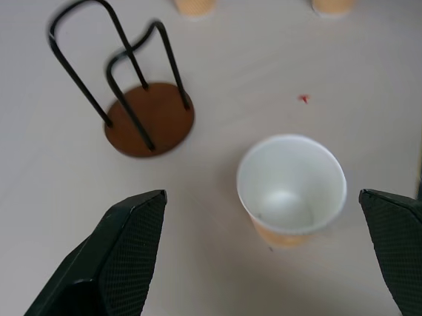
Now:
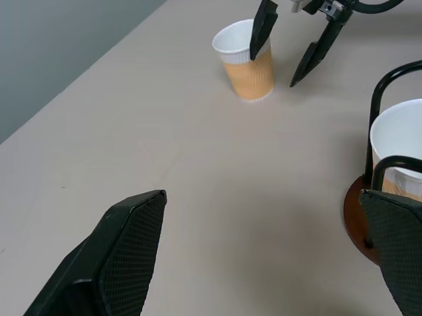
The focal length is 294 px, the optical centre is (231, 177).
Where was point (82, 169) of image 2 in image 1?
[19, 73]
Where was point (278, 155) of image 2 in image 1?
[220, 55]
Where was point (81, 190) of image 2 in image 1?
[24, 93]
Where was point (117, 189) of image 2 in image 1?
[66, 89]
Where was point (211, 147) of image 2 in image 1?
[158, 50]
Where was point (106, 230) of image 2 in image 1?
on the gripper
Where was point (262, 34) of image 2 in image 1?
out of view
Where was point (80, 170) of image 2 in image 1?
[17, 75]
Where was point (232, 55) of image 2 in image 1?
out of view
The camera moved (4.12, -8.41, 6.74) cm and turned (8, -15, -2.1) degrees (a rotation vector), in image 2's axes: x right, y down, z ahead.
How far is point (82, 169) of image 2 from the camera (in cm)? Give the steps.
Match in image 1: (19, 73)
Lens distortion: too large to triangulate
Depth ≈ 43.9 cm
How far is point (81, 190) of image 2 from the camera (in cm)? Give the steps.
Match in image 1: (24, 93)
Lens distortion: too large to triangulate
Depth ≈ 41.1 cm
